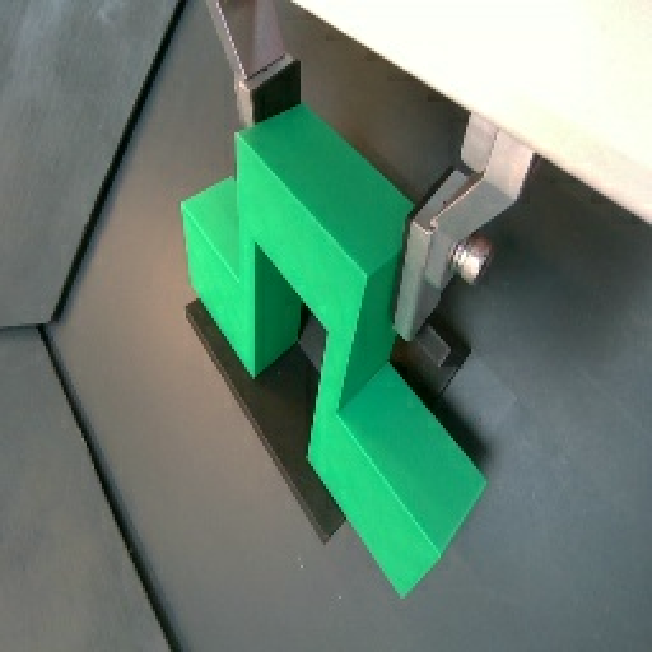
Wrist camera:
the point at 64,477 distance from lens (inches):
12
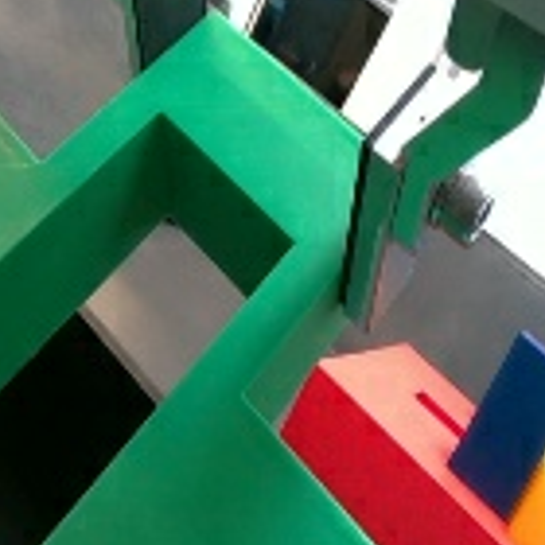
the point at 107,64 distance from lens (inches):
19
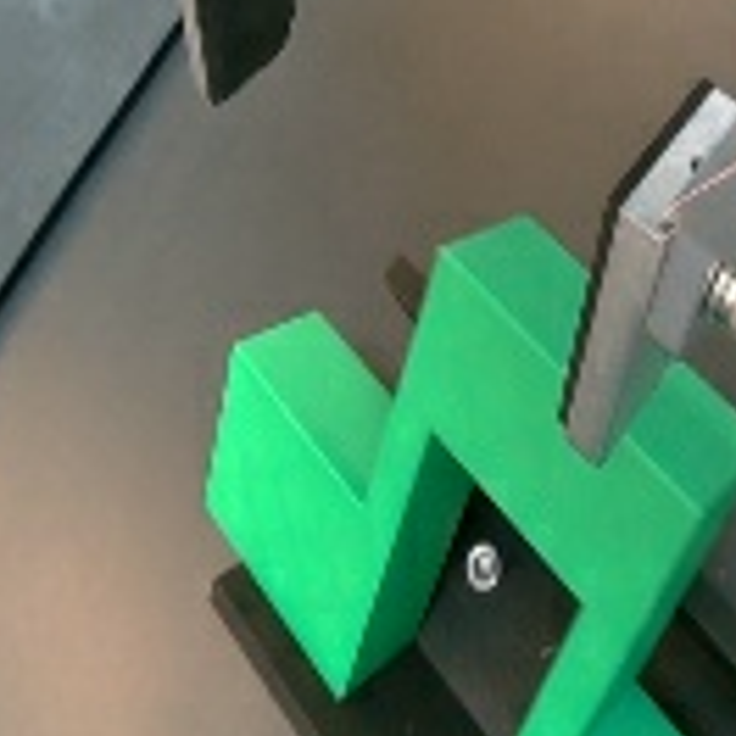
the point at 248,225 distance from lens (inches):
12
